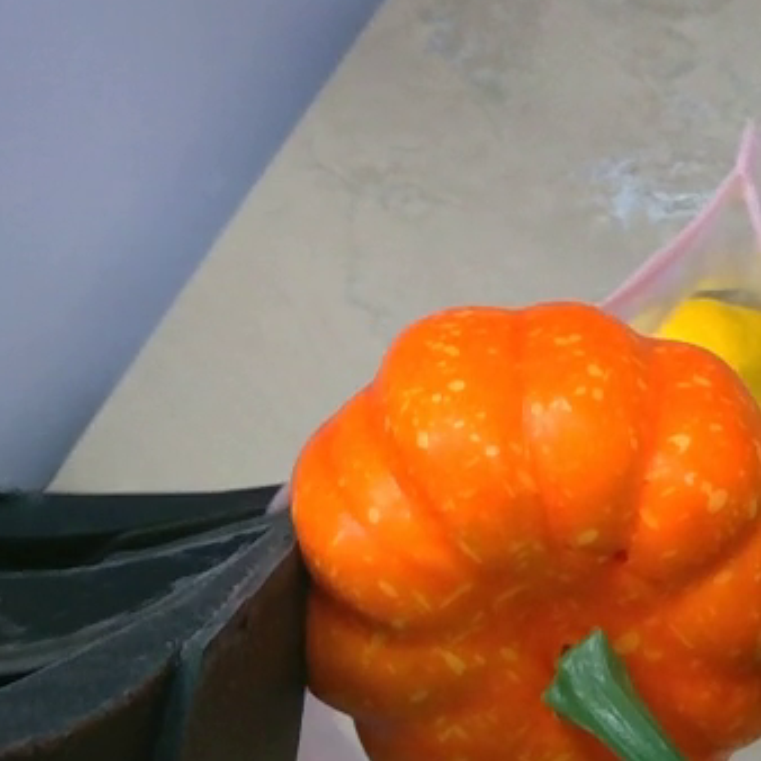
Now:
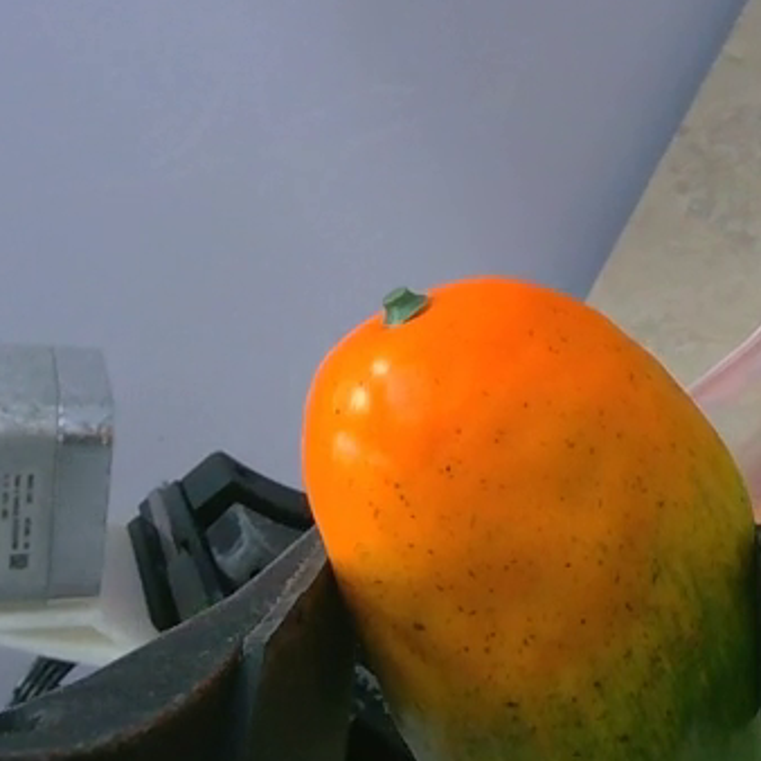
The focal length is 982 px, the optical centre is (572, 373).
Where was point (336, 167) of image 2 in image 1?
out of view
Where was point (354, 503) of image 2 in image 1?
moved
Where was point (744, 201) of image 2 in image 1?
[497, 46]
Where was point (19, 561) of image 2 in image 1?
moved
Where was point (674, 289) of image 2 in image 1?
[405, 135]
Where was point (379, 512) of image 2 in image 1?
moved
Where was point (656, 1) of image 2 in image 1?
out of view
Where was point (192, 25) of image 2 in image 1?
out of view
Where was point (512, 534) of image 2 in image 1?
moved
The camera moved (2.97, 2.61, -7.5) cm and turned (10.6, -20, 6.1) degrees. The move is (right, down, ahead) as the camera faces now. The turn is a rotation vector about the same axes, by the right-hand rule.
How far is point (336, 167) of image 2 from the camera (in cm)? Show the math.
Same point in image 1: out of view, so can't triangulate
Depth by eye ≈ 61.4 cm
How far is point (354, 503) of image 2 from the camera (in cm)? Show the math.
Same point in image 1: it moved, so can't triangulate
Depth by eye ≈ 11.7 cm
